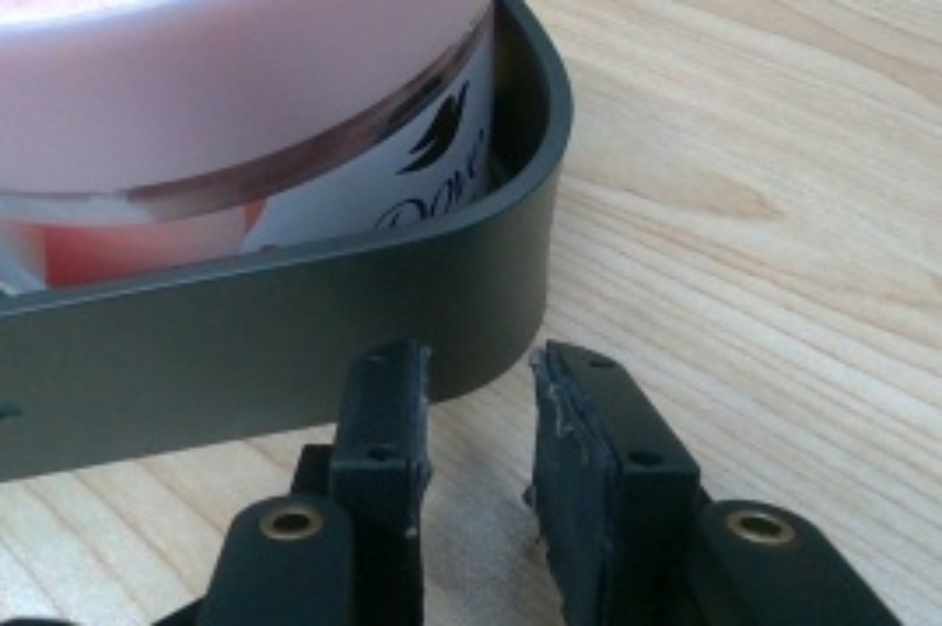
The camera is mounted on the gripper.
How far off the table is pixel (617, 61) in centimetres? 0.0 centimeters
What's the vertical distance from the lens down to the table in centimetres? 11.1 centimeters
